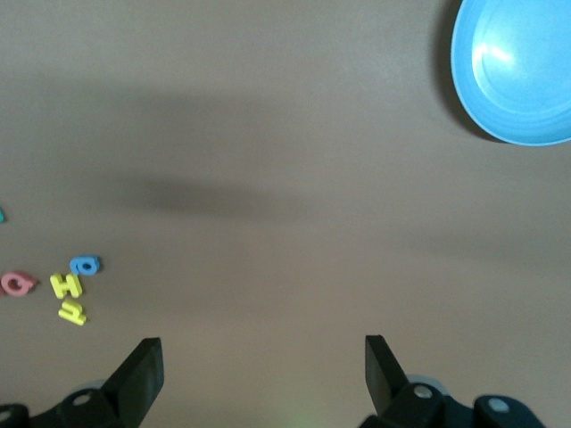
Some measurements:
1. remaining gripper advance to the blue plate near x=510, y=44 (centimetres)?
Around 18.6cm.
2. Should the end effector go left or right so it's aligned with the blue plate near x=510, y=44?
Right.
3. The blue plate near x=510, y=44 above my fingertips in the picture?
Yes.
